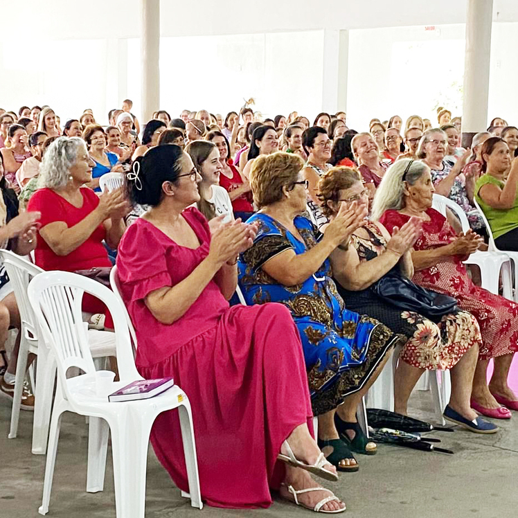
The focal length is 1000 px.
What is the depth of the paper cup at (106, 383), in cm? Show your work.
Opposite edges: (106, 370), (106, 399)
Real size: about 8.8 cm
Apparent size = 399 - 370 = 29 px
Distance = focal length * real size / apparent size = 1000 * 8.8 / 29 = 303.4 cm
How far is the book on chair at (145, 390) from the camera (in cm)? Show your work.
Opposite edges: (108, 395), (174, 384)
Real size: about 19.1 cm
Apparent size = sqrt((174 - 108)^2 + (395 - 384)^2) = 67 px
Distance = focal length * real size / apparent size = 1000 * 19.1 / 67 = 285.1 cm
